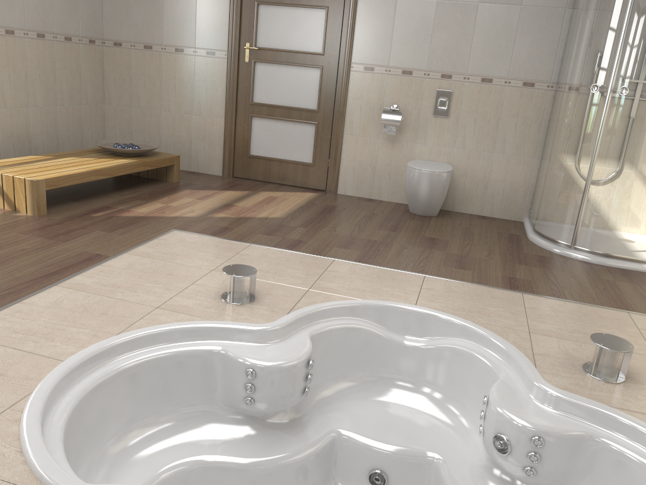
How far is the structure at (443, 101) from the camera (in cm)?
435.6
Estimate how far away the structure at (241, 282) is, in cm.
244.9
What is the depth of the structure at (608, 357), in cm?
210.3
